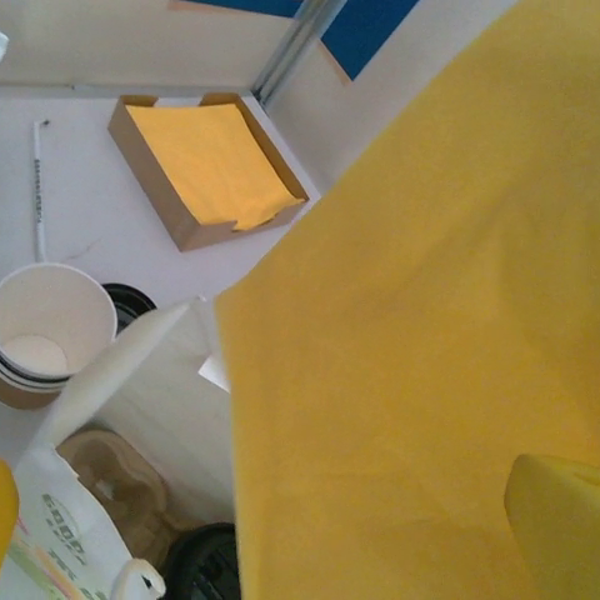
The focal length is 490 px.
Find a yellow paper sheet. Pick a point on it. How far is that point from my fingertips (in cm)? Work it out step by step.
Where the fingertips would meet: at (260, 482), depth ≈ 9.4 cm
Yellow paper sheet: at (208, 153), depth ≈ 67.1 cm
Ahead = object depth - fingertip depth = 67.1 - 9.4 = 57.7 cm
Right of the fingertips ≈ -6.2 cm
Down from the fingertips ≈ -23.4 cm
Total distance = √(ahead² + right² + down²) = √(57.7² + (-6.2)² + (-23.4)²) = 62.6 cm
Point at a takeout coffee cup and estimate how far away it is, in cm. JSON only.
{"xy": [53, 319], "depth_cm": 42.1}
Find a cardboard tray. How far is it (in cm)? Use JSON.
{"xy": [189, 234], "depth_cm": 58.8}
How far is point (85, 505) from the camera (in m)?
0.187
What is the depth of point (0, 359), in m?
0.342
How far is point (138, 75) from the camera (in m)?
0.735
